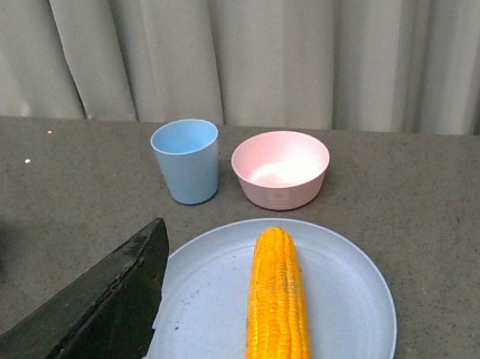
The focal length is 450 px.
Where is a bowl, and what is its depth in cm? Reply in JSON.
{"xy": [279, 166], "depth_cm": 60.6}
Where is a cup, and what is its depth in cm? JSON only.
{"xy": [195, 185], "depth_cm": 52.9}
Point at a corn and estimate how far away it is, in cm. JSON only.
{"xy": [276, 328], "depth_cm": 33.7}
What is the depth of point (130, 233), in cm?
50.7
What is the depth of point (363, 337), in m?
0.379
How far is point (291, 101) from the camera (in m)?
0.679
